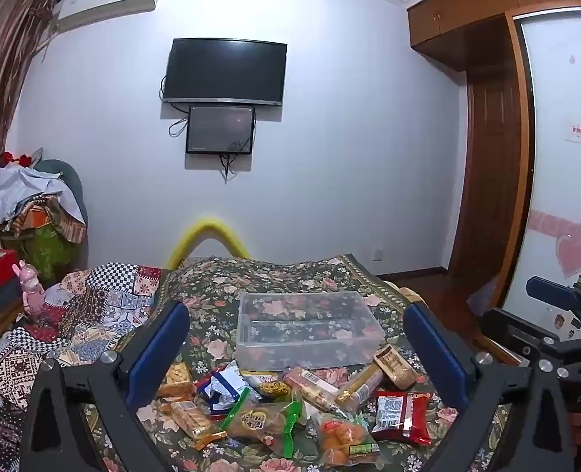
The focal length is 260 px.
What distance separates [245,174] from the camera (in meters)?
1.539

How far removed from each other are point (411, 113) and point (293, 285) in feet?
5.709

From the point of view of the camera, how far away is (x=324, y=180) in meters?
1.679

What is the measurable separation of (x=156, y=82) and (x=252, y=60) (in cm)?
61.0

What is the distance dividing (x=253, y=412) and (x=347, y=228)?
5.397ft

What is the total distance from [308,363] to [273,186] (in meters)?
1.321

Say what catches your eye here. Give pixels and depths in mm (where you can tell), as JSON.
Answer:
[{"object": "pink toy", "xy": [31, 289]}, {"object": "clear plastic bin", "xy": [309, 328]}, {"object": "red packet", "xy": [401, 417], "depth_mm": 257}, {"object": "patchwork quilt", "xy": [87, 318], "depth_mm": 665}]

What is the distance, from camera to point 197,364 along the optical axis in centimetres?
40.2

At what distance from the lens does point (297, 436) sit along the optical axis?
0.887 feet

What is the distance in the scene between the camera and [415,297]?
2.102ft

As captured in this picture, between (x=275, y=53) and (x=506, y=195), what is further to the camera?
(x=506, y=195)

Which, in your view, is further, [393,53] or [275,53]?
[393,53]

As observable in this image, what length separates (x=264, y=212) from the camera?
64.36 inches

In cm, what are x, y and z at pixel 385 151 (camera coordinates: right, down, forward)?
(69.5, -62.3, 173.1)

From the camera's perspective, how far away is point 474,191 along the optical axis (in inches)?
71.09

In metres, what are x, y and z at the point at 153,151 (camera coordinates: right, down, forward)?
(-0.839, -0.508, 1.344)

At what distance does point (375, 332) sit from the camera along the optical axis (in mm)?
426

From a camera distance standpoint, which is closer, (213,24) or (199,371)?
(199,371)
